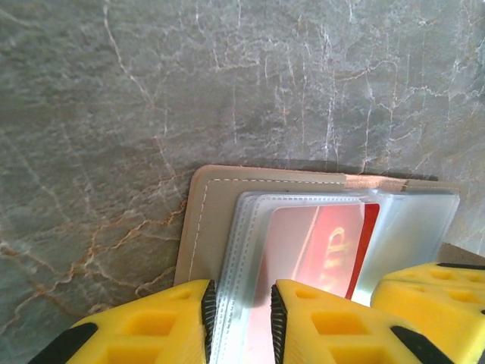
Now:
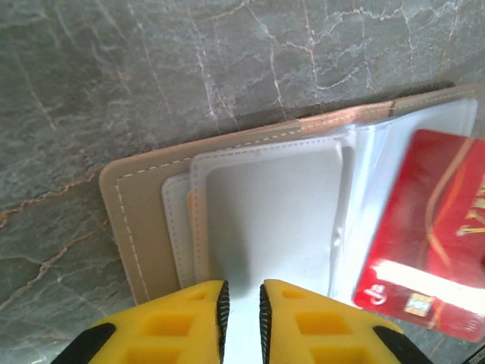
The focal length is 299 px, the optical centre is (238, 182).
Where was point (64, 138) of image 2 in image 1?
[238, 150]
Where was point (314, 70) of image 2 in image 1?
[390, 126]
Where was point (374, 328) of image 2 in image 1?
on the gripper
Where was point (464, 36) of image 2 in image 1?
[480, 116]
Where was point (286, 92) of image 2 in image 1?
[371, 139]
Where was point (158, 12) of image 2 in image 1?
[317, 70]
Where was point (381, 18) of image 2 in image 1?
[435, 95]
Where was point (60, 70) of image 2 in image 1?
[253, 101]
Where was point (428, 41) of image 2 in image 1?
[458, 115]
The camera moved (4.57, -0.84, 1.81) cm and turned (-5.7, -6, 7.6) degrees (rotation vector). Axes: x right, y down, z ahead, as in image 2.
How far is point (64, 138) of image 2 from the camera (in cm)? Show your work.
Match in image 1: (238, 150)
Lens distortion: small
Without the rotation = (238, 150) rotated by (5.7, 6, -7.6) degrees = (263, 118)
Disparity in x = 263 - 64 = 199 px
Pixels from centre = 263 - 238 = 25 px
Depth = (focal length × move right - pixels from centre × move ahead) / disparity = (299 × 4.57 - 25 × 1.81) / 199 = (1366.43 - 45.25) / 199 = 1321.18 / 199 = 6.6 cm
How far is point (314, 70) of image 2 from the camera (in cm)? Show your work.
Match in image 1: (390, 126)
Lens distortion: small
Without the rotation = (390, 126) rotated by (5.7, 6, -7.6) degrees = (425, 66)
Disparity in x = 425 - 314 = 111 px
Pixels from centre = 425 - 238 = 187 px
Depth = (focal length × move right - pixels from centre × move ahead) / disparity = (299 × 4.57 - 187 × 1.81) / 111 = (1366.43 - 338.47) / 111 = 1027.96 / 111 = 9.3 cm
